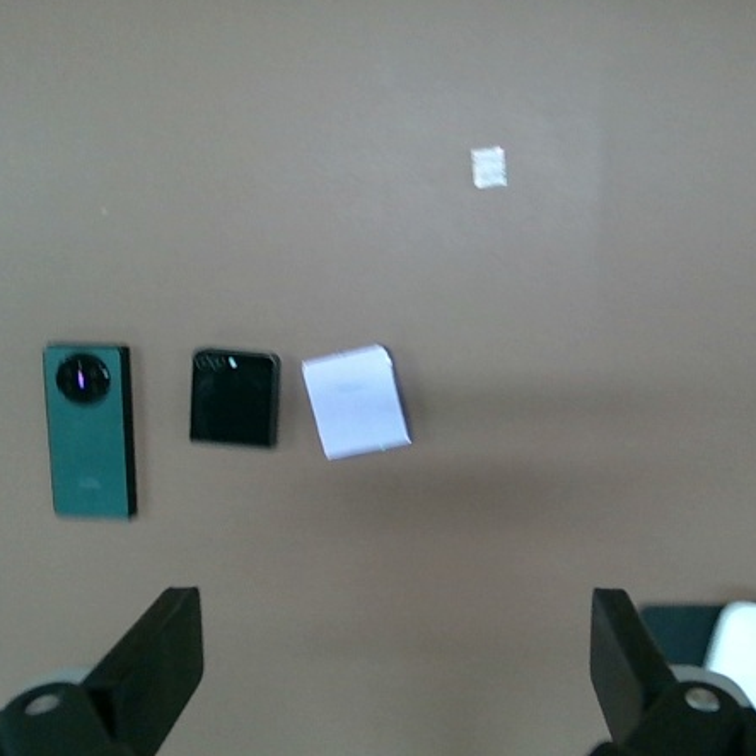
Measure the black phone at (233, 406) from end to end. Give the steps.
True size ≈ 7.9 cm
Endpoints: (231, 443), (237, 352)
Size in the image = √((237 - 231)² + (443 - 352)²) = 91 px
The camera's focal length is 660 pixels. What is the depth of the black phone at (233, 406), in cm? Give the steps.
Distance = focal length × true size / size in the image = 660 × 7.9 / 91 = 57.3 cm
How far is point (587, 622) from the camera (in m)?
0.597
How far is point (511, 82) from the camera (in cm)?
52.6
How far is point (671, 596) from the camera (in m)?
0.591
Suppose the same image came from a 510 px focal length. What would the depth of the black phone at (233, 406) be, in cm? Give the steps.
Distance = focal length × true size / size in the image = 510 × 7.9 / 91 = 44.3 cm
